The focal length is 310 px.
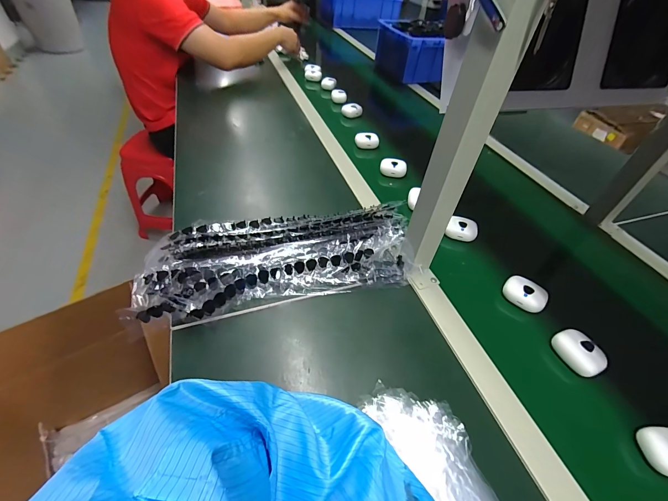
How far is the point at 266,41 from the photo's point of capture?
110.7cm

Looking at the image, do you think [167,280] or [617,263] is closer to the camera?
[167,280]

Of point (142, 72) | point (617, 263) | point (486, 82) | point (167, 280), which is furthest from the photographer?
point (142, 72)

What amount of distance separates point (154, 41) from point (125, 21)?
0.086 m

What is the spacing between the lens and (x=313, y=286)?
468 mm

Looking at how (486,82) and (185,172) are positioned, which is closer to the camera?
(486,82)

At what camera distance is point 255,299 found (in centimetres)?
44.7

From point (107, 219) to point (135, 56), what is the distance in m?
0.915

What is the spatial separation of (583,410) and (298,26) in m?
2.583

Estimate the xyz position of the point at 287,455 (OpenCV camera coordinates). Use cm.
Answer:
(-3.9, 17.5, 26.4)

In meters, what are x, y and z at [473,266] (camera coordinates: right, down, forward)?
(0.240, 0.028, 0.535)

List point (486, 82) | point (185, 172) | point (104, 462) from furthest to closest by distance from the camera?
point (185, 172), point (486, 82), point (104, 462)

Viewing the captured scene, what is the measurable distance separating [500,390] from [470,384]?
0.110 feet

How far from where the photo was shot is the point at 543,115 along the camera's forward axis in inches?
38.90

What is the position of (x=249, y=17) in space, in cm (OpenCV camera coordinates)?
(-37.2, -102.9, 136.9)

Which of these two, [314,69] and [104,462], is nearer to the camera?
[104,462]

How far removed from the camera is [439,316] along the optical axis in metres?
0.452

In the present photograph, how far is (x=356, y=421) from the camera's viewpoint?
29.3 centimetres

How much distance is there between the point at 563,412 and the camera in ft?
1.372

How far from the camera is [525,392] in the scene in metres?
0.452

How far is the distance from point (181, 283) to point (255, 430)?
248 millimetres

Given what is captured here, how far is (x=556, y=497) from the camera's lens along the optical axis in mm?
311

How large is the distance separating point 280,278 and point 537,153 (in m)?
0.942
